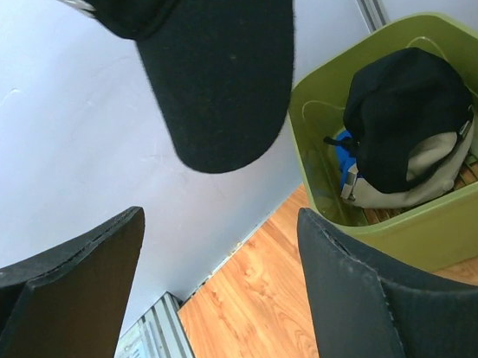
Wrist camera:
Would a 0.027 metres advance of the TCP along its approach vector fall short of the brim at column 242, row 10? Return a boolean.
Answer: true
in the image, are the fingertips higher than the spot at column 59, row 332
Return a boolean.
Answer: true
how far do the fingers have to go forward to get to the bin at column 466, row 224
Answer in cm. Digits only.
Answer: 10.5
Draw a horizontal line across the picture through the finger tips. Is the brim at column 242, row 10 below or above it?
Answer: above
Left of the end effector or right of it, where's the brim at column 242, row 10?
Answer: right
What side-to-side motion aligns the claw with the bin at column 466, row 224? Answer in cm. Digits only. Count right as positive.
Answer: +25.2
